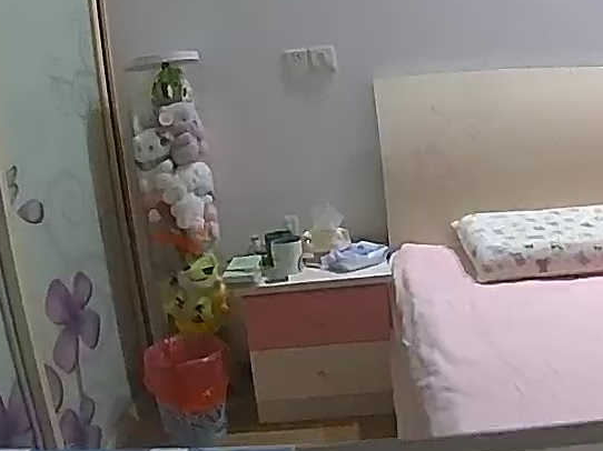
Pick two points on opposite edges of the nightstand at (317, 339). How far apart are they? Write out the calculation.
True span: about 46.5 cm
Endpoints: (310, 269), (325, 418)
Span in the image = sqrt((325 - 310)^2 + (418 - 269)^2) = 150 px
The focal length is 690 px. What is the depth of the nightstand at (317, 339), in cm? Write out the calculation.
Depth = focal length * true span / span in the image = 690 * 46.5 / 150 = 213.9 cm
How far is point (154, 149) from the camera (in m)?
2.074
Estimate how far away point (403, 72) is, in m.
2.126
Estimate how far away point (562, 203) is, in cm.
210.9
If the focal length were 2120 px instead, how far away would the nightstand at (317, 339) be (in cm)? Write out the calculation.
Depth = focal length * true span / span in the image = 2120 * 46.5 / 150 = 657.2 cm
